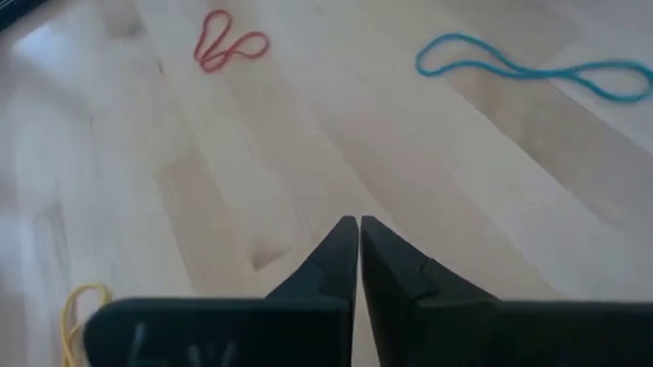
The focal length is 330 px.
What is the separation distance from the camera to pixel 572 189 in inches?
7.51

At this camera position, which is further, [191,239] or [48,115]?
[48,115]

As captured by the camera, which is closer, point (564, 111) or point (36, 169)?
point (564, 111)

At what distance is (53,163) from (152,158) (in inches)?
4.88

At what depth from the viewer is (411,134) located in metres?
0.234

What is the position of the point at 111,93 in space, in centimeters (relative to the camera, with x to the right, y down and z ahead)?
(-22.6, -9.7, 35.0)

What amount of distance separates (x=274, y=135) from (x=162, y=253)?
12.5 cm

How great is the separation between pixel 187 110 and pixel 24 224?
0.605 ft

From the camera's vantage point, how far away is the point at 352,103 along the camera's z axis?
0.259m

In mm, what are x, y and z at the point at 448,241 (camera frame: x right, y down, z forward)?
(75, 34, 198)

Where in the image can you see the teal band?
(537, 71)

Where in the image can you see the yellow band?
(70, 318)

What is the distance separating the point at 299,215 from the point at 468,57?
0.172 metres

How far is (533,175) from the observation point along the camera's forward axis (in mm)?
200

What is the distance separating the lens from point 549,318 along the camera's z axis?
0.034 meters

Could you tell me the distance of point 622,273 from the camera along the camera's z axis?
0.553 feet

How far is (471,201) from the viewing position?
204 millimetres

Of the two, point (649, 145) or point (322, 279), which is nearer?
point (322, 279)

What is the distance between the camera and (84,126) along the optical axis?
34.0cm

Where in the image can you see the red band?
(230, 50)
